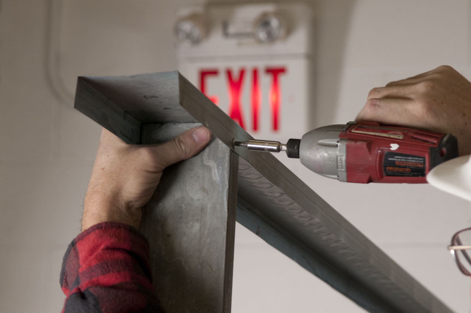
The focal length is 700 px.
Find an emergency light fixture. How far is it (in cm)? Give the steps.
Location: (240, 30)
Edges: (174, 29), (286, 27)
Span in pixels = √((286 - 174)² + (29 - 27)²) = 112 px
Actual span ≈ 25.3 cm
Depth = focal length · actual span / span in pixels = 700 · 25.3 / 112 = 158.1 cm
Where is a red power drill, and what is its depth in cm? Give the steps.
Location: (366, 151)
Edges: (234, 144), (456, 155)
Span in pixels = √((456 - 234)² + (155 - 144)²) = 222 px
Actual span ≈ 21.6 cm
Depth = focal length · actual span / span in pixels = 700 · 21.6 / 222 = 68.1 cm
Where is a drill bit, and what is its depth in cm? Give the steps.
Location: (261, 146)
Edges: (233, 143), (286, 147)
Span in pixels = √((286 - 233)² + (147 - 143)²) = 53 px
Actual span ≈ 4.8 cm
Depth = focal length · actual span / span in pixels = 700 · 4.8 / 53 = 63.4 cm
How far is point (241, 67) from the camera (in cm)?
162.3
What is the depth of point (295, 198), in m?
0.68
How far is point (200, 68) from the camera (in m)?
1.62
